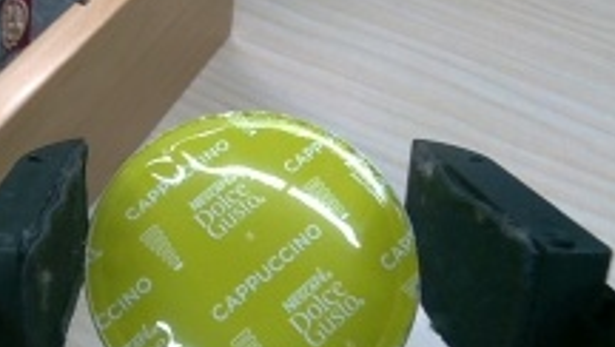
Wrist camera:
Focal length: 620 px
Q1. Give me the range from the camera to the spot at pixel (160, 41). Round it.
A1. 0.21 m

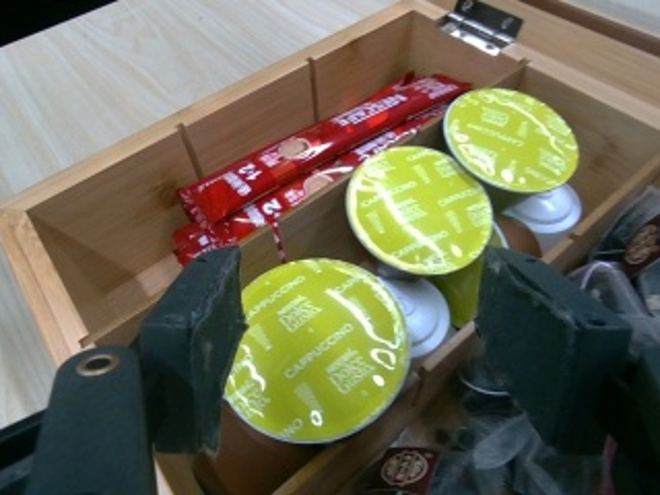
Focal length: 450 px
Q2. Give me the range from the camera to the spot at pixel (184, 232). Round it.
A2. 0.21 m

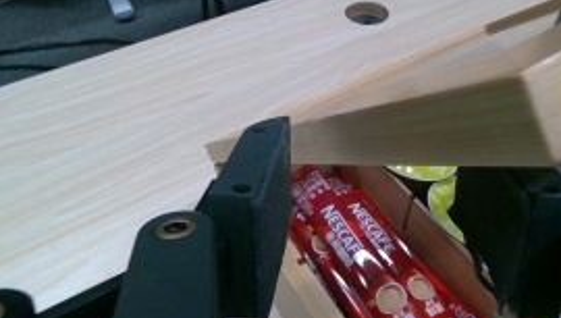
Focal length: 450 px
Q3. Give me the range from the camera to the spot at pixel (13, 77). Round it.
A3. 1.48 m

